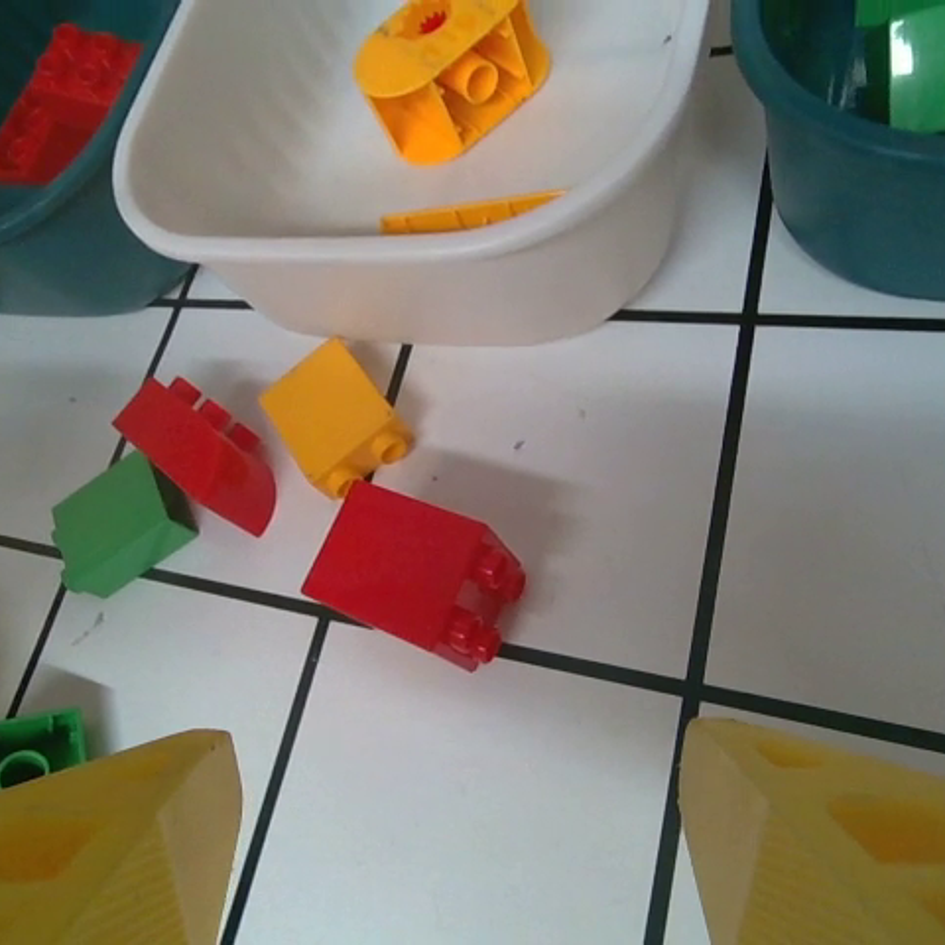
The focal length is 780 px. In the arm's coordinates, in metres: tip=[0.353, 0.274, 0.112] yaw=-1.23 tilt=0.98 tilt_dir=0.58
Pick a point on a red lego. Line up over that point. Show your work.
Red lego: pixel (406, 566)
Where the gripper would land: (601, 818)
Error right in the picture ~ -0.033 m
Error up in the picture ~ 0.053 m
Picture right, in the arm's axes = (cos(yaw), sin(yaw)) = (cos(-1.23), sin(-1.23)) = (0.334, -0.942)
Picture up, in the arm's axes = (-sin(yaw), cos(yaw)) = (0.942, 0.334)
Move = error right * picture right + error up * picture up = -0.033 * (0.334, -0.942) + 0.053 * (0.942, 0.334) = (0.039, 0.049) m
Goal = tip + move = (0.353, 0.274) + (0.039, 0.049) = (0.392, 0.323) m
Length of the move = sqrt(0.039**2 + 0.049**2) = 0.063 m
Already lined up (within 0.02 m)? 0.063 >= 0.02, so no
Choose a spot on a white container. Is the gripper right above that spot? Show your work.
White container: pixel (256, 166)
Where the gripper would land: (601, 818)
Error right in the picture ~ -0.092 m
Error up in the picture ~ 0.211 m
Picture right, in the arm's axes = (cos(yaw), sin(yaw)) = (cos(-1.23), sin(-1.23)) = (0.334, -0.942)
Picture up, in the arm's axes = (-sin(yaw), cos(yaw)) = (0.942, 0.334)
Move = error right * picture right + error up * picture up = -0.092 * (0.334, -0.942) + 0.211 * (0.942, 0.334) = (0.168, 0.157) m
Goal = tip + move = (0.353, 0.274) + (0.168, 0.157) = (0.521, 0.431) m
Length of the move = sqrt(0.168**2 + 0.157**2) = 0.230 m
Lined up (within 0.02 m)? 0.230 >= 0.02, so no
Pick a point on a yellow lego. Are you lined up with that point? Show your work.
Yellow lego: pixel (341, 428)
Where the gripper would land: (601, 818)
Error right in the picture ~ -0.060 m
Error up in the picture ~ 0.104 m
Picture right, in the arm's axes = (cos(yaw), sin(yaw)) = (cos(-1.23), sin(-1.23)) = (0.334, -0.942)
Picture up, in the arm's axes = (-sin(yaw), cos(yaw)) = (0.942, 0.334)
Move = error right * picture right + error up * picture up = -0.060 * (0.334, -0.942) + 0.104 * (0.942, 0.334) = (0.078, 0.091) m
Goal = tip + move = (0.353, 0.274) + (0.078, 0.091) = (0.431, 0.365) m
Length of the move = sqrt(0.078**2 + 0.091**2) = 0.120 m
Lined up (within 0.02 m)? 0.120 >= 0.02, so no
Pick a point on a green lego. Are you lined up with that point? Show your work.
Green lego: pixel (126, 520)
Where the gripper would land: (601, 818)
Error right in the picture ~ -0.131 m
Error up in the picture ~ 0.087 m
Picture right, in the arm's axes = (cos(yaw), sin(yaw)) = (cos(-1.23), sin(-1.23)) = (0.334, -0.942)
Picture up, in the arm's axes = (-sin(yaw), cos(yaw)) = (0.942, 0.334)
Move = error right * picture right + error up * picture up = -0.131 * (0.334, -0.942) + 0.087 * (0.942, 0.334) = (0.038, 0.152) m
Goal = tip + move = (0.353, 0.274) + (0.038, 0.152) = (0.391, 0.426) m
Length of the move = sqrt(0.038**2 + 0.152**2) = 0.157 m
Lined up (within 0.02 m)? 0.157 >= 0.02, so no
